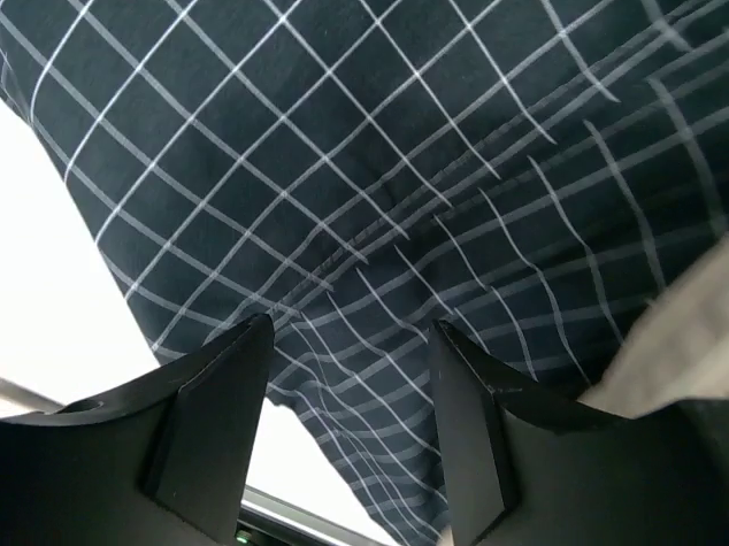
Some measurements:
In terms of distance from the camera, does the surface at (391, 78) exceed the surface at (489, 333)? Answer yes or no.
no
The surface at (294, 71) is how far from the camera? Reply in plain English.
The photo places the surface at (294, 71) at a depth of 13.5 centimetres.
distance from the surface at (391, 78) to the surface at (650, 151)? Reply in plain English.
The real-world distance between the surface at (391, 78) and the surface at (650, 151) is approximately 7.5 centimetres.
